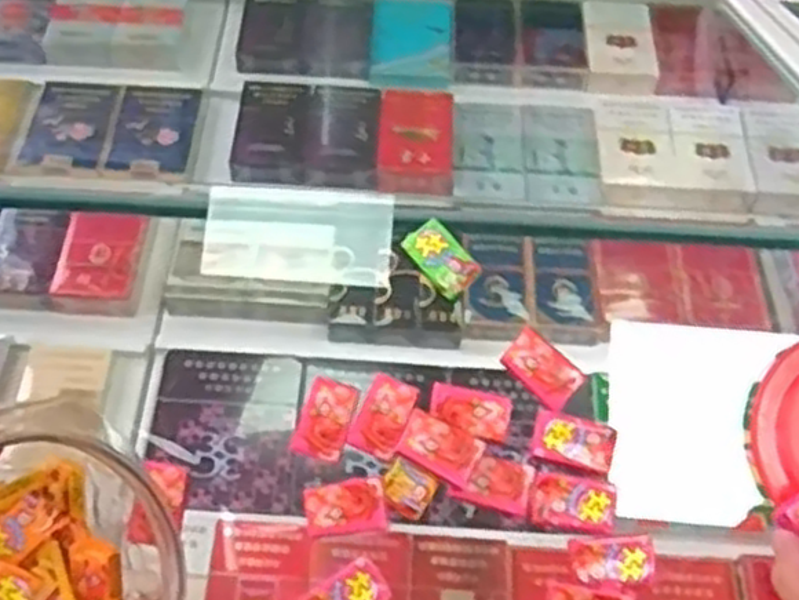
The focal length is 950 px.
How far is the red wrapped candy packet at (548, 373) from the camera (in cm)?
43.4
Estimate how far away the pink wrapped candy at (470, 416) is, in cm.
42.7
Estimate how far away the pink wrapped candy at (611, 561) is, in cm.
40.7
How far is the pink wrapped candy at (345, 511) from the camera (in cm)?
41.1
